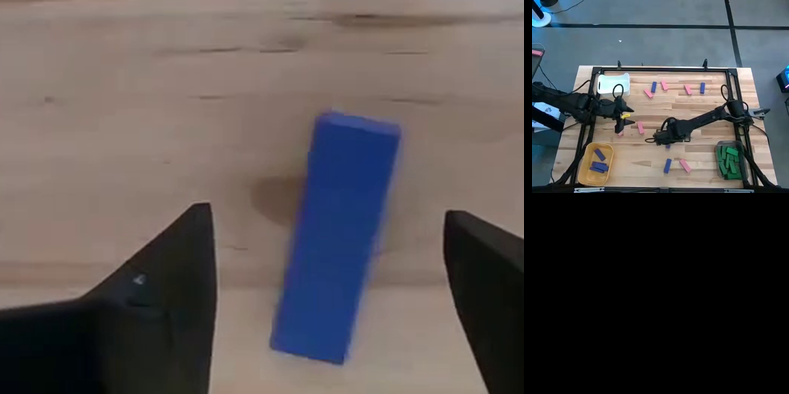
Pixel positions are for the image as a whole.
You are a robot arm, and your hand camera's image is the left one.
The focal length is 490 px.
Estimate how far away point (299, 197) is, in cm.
15.5
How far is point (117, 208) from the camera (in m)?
0.163
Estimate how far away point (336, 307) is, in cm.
14.8
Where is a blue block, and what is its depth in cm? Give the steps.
Location: (338, 237)
Edges: (310, 359), (361, 116)
Size in the image = sqrt((361 - 310)^2 + (359 - 116)^2) = 248 px
Physical size ≈ 7.7 cm
Distance from the camera = focal length * physical size / size in the image = 490 * 7.7 / 248 = 15.2 cm
